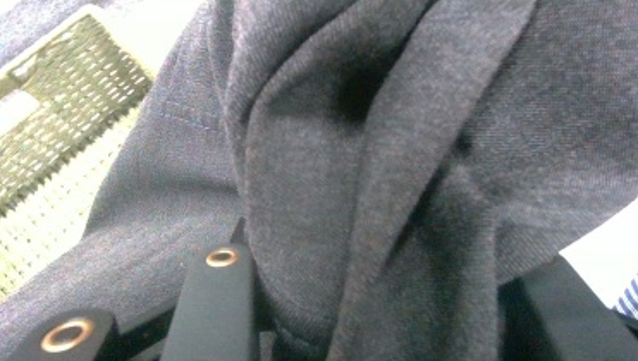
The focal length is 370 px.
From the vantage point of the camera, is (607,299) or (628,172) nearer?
(628,172)

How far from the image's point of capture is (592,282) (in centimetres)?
35.4

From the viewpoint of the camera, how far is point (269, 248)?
0.07 m

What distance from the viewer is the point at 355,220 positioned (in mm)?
69

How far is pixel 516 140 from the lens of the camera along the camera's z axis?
61 mm

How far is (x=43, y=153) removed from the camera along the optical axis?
35.9 cm

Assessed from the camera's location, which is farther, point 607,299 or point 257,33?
point 607,299

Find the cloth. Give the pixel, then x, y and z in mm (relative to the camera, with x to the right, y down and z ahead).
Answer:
[404,138], at (14, -7, 62)

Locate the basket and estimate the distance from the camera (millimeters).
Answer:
(35, 138), 343 millimeters

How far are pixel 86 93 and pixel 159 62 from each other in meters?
0.09

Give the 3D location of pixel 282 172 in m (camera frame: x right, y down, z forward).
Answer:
(-0.007, -0.001, 0.070)

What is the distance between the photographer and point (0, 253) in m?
0.35

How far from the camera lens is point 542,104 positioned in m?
0.06

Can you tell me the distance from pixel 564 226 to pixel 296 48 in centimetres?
5.4

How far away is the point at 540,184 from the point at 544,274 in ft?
0.06

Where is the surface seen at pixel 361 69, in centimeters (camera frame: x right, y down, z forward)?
(0.8, -2.0, 6.5)

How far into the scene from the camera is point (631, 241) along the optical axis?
364 mm

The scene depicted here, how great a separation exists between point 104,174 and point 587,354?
16.14 inches

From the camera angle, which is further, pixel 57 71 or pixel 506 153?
pixel 57 71
